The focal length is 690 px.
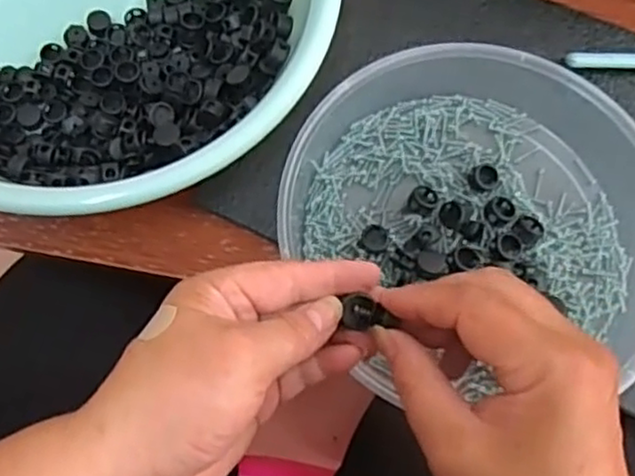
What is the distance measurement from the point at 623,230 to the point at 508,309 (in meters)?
0.223

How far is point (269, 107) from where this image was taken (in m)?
0.379

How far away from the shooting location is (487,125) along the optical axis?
47.2 centimetres

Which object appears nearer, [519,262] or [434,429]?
[434,429]

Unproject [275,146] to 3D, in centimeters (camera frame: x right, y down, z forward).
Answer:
(-2.8, -6.1, 45.1)

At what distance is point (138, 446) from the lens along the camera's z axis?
0.820 ft

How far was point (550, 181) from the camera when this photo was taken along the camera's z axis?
464 millimetres

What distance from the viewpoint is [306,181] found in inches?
17.50

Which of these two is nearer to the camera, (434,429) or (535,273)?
(434,429)

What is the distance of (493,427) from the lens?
262 mm

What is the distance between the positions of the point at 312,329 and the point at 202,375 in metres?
0.058

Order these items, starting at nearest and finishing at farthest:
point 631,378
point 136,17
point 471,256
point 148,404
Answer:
point 148,404 → point 631,378 → point 471,256 → point 136,17

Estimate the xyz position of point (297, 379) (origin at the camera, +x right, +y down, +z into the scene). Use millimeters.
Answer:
(-10, 63, 316)

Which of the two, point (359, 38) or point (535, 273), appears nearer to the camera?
point (535, 273)

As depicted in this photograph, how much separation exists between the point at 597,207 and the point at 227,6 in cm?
28.3

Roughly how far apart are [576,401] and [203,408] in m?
0.130

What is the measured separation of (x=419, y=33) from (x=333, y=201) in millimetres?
154

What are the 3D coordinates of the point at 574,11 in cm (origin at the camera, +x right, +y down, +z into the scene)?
(18.7, -16.8, 52.0)

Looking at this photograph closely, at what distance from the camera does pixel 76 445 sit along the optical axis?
25.3cm

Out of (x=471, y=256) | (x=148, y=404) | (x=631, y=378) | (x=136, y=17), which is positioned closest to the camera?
(x=148, y=404)

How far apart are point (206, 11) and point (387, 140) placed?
0.523 feet

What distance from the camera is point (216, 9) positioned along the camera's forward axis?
48.0 centimetres

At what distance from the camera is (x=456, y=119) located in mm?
470
